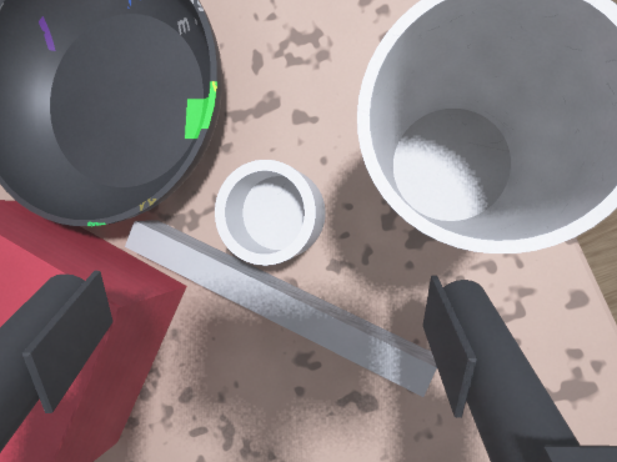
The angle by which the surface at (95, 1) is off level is 43 deg.
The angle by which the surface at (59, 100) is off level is 0 deg.
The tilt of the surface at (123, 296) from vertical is 0 deg.
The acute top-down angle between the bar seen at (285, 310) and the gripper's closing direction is 22 deg.
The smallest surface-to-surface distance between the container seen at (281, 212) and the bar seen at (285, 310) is 0.5 centimetres.
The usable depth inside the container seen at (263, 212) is 1.4 centimetres.
